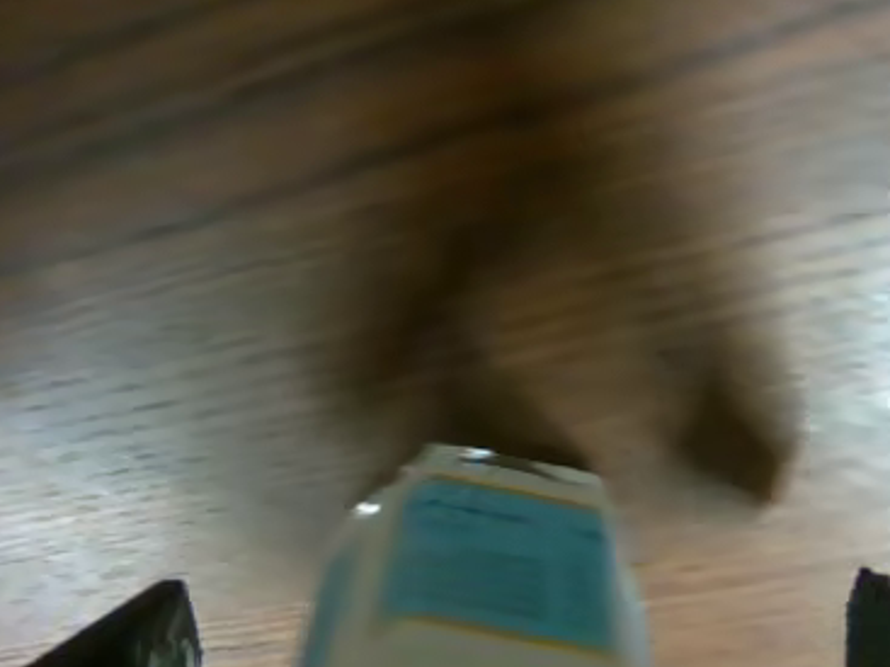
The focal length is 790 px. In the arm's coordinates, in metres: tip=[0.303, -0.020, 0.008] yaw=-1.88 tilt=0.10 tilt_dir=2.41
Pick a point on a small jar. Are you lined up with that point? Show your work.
Small jar: at (483, 595)
Spot straight below the gripper: (497, 514)
Offset right in the picture ~ -0.001 m
Offset up in the picture ~ 0.013 m (measured in the arm's xy plane; from this camera angle, the point appears below the landing spot)
Picture right, in the arm's axes = (cos(yaw), sin(yaw)) = (cos(-1.88), sin(-1.88)) = (-0.304, -0.953)
Picture up, in the arm's axes = (-sin(yaw), cos(yaw)) = (0.953, -0.304)
Move = offset right * picture right + offset up * picture up = -0.001 * (-0.304, -0.953) + 0.013 * (0.953, -0.304) = (0.013, -0.003) m
New position = tip + move = (0.303, -0.020) + (0.013, -0.003) = (0.316, -0.023) m
Length of the move = sqrt(0.013**2 + (-0.003)**2) = 0.013 m
Lined up (within 0.02 m)? 0.013 < 0.02, so yes
